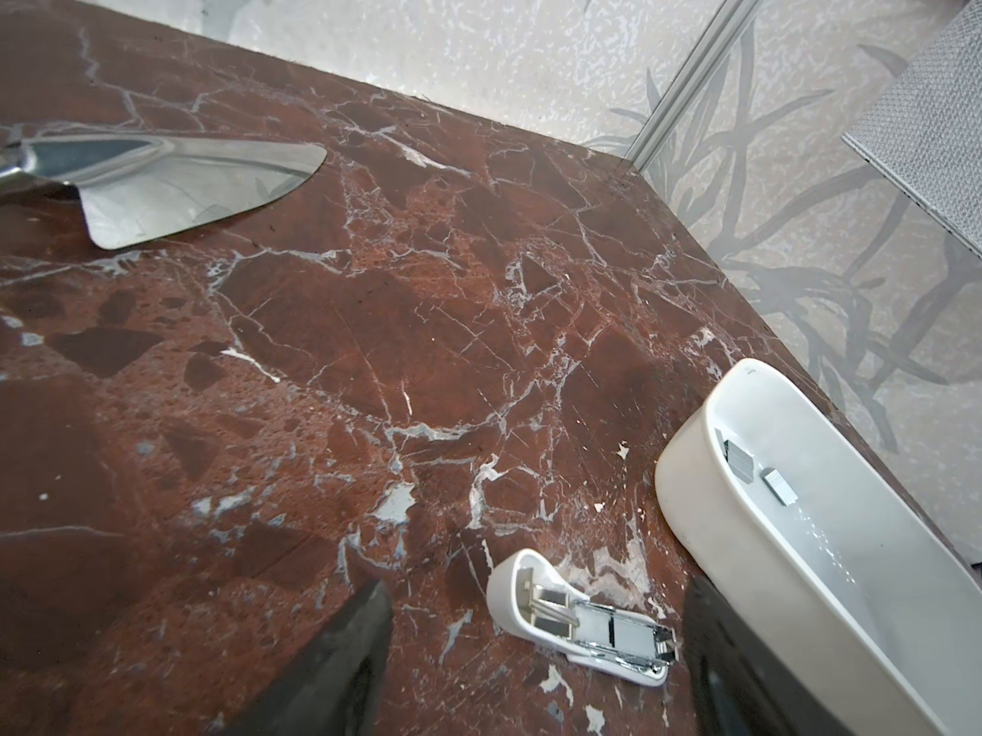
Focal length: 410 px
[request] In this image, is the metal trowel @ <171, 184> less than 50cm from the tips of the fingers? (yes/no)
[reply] Yes.
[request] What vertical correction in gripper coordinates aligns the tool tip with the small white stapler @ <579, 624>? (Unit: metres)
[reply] Down 0.091m.
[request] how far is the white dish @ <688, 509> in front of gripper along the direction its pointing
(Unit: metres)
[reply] 0.120m.
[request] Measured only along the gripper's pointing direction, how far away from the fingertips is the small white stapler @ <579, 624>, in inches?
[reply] 2.2in.
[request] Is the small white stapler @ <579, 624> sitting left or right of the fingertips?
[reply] Right.
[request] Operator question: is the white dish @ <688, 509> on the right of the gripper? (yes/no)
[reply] Yes.
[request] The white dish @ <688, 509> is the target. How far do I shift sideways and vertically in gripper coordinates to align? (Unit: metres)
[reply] Right 0.092m, down 0.092m.
